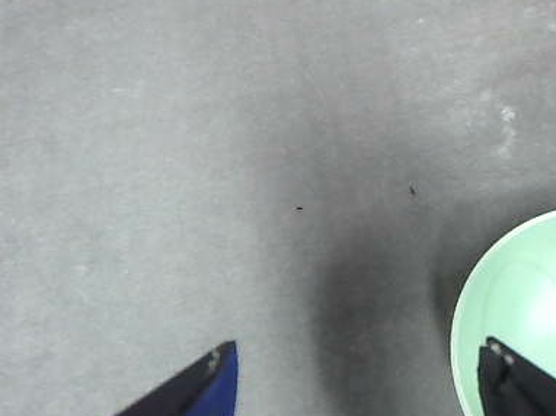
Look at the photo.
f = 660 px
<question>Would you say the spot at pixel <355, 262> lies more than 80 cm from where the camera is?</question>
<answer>No</answer>
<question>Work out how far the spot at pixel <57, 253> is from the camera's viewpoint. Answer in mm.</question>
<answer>About 454 mm</answer>
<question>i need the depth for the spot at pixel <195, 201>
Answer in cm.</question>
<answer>About 45 cm</answer>
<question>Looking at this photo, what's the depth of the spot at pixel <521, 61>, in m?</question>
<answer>About 0.45 m</answer>
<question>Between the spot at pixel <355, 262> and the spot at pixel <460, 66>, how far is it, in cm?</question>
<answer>About 16 cm</answer>
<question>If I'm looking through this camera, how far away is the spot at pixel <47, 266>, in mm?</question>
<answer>About 452 mm</answer>
